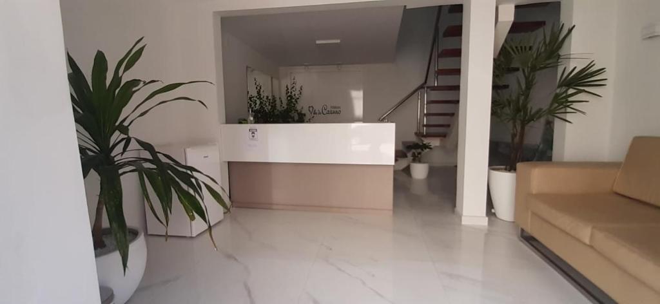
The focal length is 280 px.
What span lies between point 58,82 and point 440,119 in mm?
5464

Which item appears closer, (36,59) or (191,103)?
(36,59)

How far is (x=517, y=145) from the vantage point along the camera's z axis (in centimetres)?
265

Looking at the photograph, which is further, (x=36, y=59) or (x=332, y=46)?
(x=332, y=46)

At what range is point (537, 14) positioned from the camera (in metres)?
4.00

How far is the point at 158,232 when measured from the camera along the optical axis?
2406mm

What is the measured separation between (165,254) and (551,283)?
2.53 metres

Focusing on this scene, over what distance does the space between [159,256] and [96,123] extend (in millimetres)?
1241

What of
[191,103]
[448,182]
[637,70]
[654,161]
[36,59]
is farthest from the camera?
[448,182]

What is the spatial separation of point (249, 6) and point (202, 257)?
7.46 ft

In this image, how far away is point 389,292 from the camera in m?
1.57

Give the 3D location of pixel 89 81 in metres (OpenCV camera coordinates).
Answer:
(-1.69, -0.50, 1.97)

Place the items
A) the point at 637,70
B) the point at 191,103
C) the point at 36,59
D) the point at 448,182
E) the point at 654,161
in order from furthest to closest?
the point at 448,182 → the point at 191,103 → the point at 637,70 → the point at 654,161 → the point at 36,59

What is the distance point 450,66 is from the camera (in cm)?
559

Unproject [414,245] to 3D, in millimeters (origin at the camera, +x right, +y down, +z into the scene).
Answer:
(642, 716, 2139)

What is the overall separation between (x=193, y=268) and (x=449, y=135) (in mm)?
4523

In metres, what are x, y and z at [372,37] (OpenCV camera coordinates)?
(0.60, -1.64, 4.00)

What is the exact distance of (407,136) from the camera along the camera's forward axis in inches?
246

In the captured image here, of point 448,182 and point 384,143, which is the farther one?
point 448,182

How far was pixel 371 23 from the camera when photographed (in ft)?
11.1

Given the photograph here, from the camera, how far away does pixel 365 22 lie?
11.1ft

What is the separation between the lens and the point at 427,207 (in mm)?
3047

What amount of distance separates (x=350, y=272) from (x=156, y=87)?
232 centimetres
